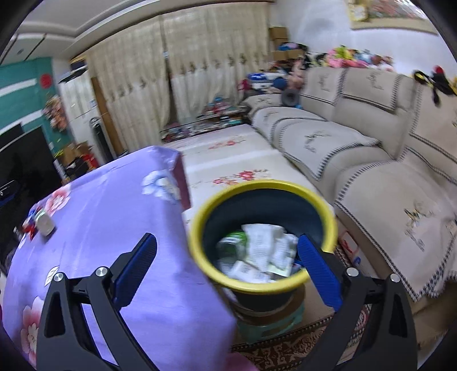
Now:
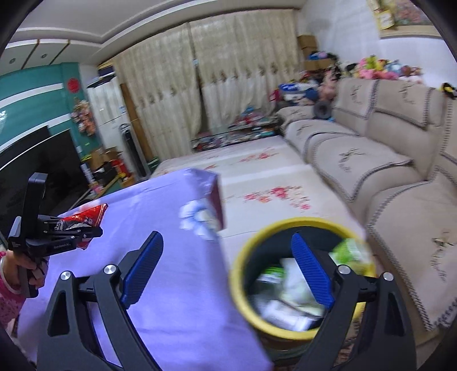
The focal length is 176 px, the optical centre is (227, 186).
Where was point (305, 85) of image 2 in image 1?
[273, 74]
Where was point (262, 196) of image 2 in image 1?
[229, 180]
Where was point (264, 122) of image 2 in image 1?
[232, 111]
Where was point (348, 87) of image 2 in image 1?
[317, 75]
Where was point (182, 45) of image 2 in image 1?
[154, 37]
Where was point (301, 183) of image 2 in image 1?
[267, 167]
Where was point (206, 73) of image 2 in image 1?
[175, 65]
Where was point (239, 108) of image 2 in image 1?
[207, 98]
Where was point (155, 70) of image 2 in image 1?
[126, 63]
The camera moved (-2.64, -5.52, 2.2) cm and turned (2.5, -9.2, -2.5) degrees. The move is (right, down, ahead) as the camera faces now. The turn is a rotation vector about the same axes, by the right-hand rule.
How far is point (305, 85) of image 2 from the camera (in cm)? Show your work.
Match in image 1: (273, 74)
Lens distortion: too large to triangulate
Depth by eye ~ 175.5 cm
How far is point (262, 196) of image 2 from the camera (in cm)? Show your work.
Match in image 1: (229, 180)
Lens distortion: small
Corrected for the turn = (229, 180) rotated by (-2.5, 9.2, 2.5) degrees = (258, 188)
Parallax in y = 188 - 196 = -8 px, too small to triangulate
Depth by eye ~ 121.1 cm
